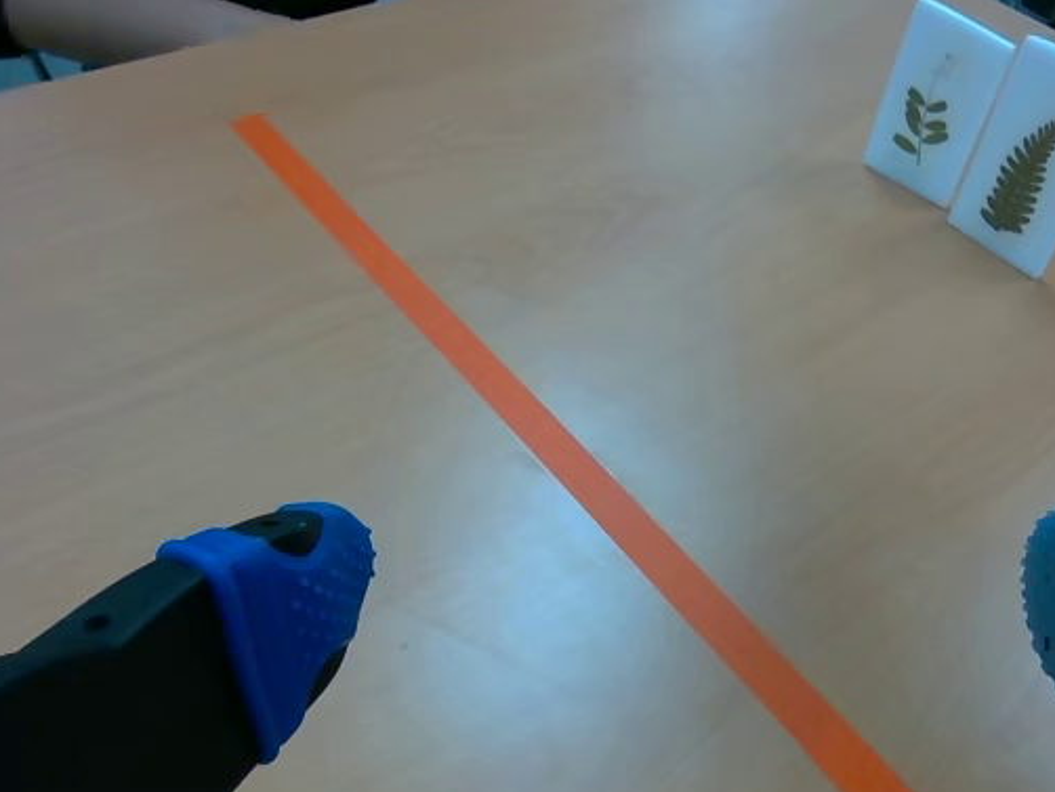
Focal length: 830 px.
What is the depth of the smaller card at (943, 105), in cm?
48.3
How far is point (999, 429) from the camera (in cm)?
39.2
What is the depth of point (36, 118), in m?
0.463
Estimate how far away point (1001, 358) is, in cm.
42.1
